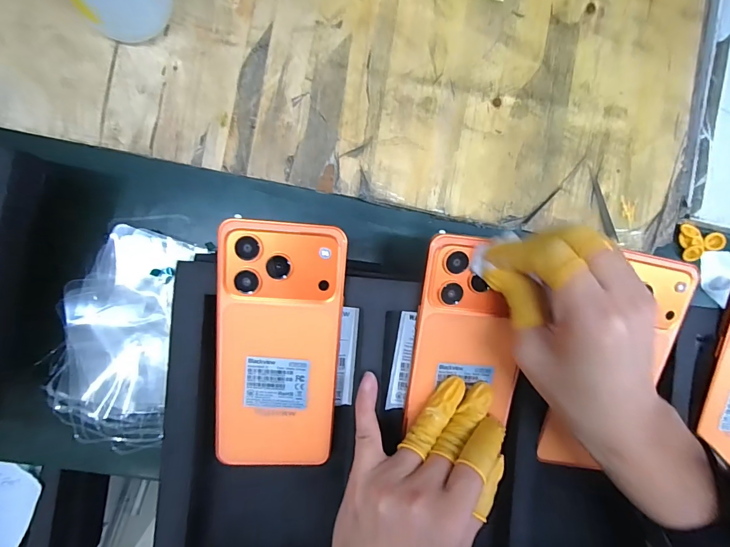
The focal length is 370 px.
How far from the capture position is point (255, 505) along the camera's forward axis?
0.852 ft

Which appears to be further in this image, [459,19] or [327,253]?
[459,19]

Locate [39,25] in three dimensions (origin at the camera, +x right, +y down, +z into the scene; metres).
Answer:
(-0.303, -0.231, 0.343)

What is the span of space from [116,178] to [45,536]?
0.400 metres

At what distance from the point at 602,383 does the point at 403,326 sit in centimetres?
12.6

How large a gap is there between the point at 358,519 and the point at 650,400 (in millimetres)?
175

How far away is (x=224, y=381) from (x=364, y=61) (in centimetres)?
32.1

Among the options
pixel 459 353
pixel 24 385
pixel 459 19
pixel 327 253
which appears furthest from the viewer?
pixel 459 19

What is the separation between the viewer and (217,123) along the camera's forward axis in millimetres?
352

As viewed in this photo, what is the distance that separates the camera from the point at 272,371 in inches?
9.31

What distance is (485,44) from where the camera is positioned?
1.260 ft

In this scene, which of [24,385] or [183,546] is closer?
[183,546]

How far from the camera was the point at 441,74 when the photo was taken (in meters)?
0.376

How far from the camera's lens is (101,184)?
0.347m

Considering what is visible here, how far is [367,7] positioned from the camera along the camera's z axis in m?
0.369

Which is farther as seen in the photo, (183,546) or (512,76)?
(512,76)

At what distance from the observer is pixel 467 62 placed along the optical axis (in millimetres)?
381

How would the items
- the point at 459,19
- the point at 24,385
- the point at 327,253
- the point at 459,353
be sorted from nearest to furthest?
the point at 327,253, the point at 459,353, the point at 24,385, the point at 459,19

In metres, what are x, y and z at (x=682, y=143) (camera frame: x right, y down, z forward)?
(0.352, -0.144, 0.410)

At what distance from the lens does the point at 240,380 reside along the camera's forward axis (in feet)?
0.771

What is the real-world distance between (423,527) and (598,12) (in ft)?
1.678

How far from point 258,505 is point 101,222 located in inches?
11.53

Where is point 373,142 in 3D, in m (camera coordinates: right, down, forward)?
(0.008, -0.130, 0.367)
